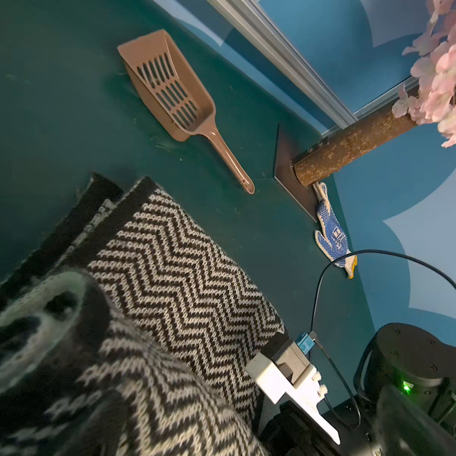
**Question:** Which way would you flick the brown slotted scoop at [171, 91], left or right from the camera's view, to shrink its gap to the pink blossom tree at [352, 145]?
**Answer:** right

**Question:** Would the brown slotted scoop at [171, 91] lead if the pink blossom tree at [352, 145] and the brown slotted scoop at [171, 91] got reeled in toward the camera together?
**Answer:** yes

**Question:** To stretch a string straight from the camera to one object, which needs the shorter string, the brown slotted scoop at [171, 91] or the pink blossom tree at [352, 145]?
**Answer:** the brown slotted scoop

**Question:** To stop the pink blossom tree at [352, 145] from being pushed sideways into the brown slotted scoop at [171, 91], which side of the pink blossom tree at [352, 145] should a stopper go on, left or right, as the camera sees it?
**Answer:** left

